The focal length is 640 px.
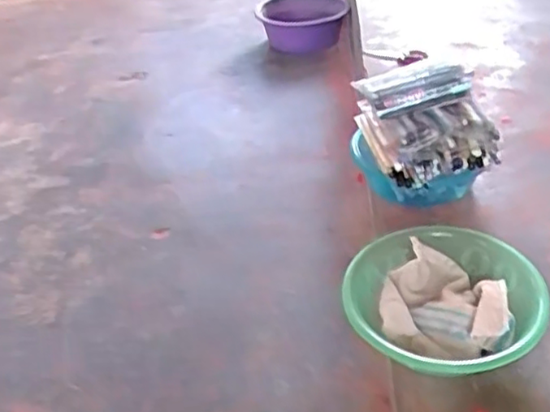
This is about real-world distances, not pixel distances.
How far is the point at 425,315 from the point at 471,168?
25.5 centimetres

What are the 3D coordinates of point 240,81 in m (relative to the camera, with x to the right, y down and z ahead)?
(-0.098, -0.359, 1.858)

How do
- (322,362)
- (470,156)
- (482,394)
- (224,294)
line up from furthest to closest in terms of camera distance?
(224,294) → (322,362) → (470,156) → (482,394)

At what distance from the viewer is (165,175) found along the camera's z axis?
57.75 inches

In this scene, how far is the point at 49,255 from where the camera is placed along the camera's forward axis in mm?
1375

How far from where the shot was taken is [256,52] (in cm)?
196.3

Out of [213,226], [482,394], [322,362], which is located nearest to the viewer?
[482,394]

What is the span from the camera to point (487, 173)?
1.044m

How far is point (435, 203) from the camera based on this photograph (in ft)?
3.309

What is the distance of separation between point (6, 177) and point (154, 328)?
31.94 inches

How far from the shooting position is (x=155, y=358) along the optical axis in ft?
3.461

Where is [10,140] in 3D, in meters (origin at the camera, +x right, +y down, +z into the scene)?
(-0.719, -0.178, 1.780)

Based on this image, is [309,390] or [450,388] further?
[309,390]

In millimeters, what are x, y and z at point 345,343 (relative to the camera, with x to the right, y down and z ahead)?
(113, 219, 1021)

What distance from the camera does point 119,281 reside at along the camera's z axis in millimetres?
1250

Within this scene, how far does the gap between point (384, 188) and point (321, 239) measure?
352mm

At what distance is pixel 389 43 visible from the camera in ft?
4.829

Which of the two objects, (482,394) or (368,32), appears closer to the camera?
(482,394)

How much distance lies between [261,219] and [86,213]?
0.408 metres

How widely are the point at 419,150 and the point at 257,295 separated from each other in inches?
15.62

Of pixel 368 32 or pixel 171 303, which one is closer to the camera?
pixel 171 303

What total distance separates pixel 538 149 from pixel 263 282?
53.8cm

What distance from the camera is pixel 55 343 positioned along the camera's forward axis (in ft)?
3.653
